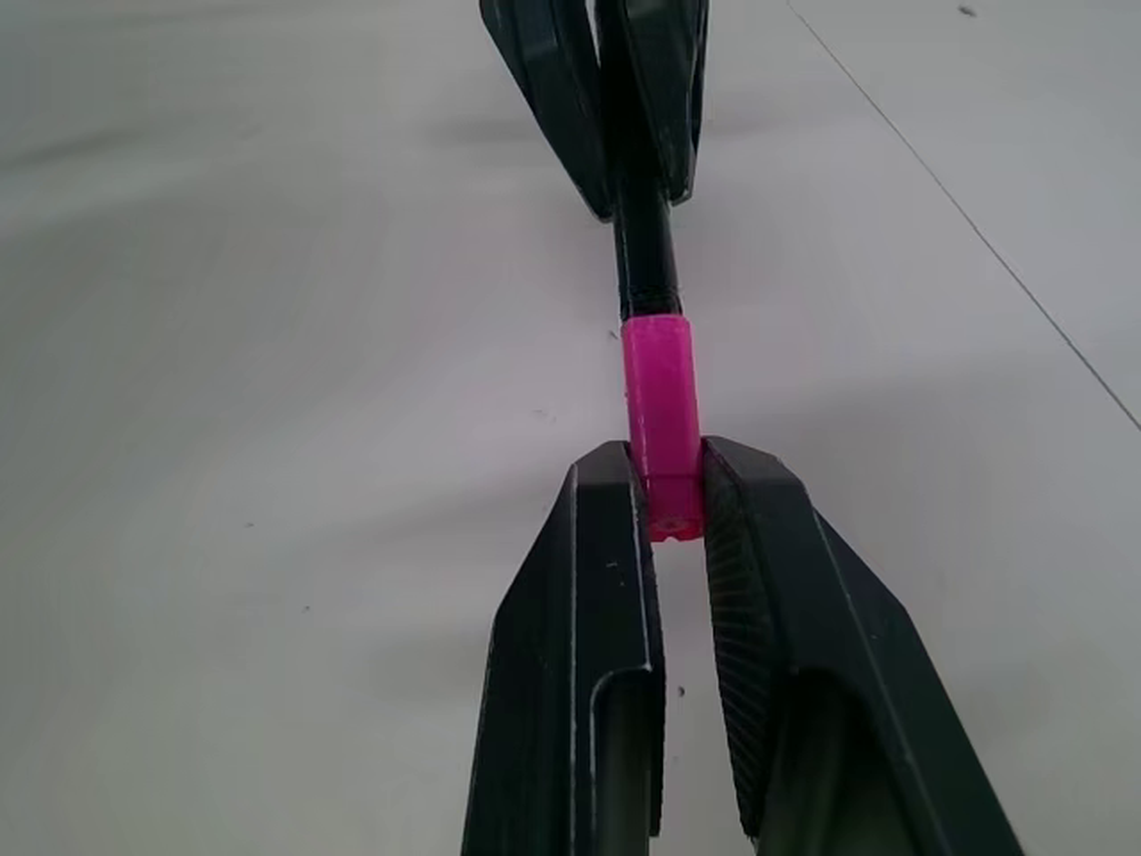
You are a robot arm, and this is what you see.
> Measure the small bright pink cap for me, longest side. Answer in inches. Return JSON.
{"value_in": 1.3}
> Straight-line distance, the marker to the small bright pink cap (inches)? Return JSON.
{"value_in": 0.8}
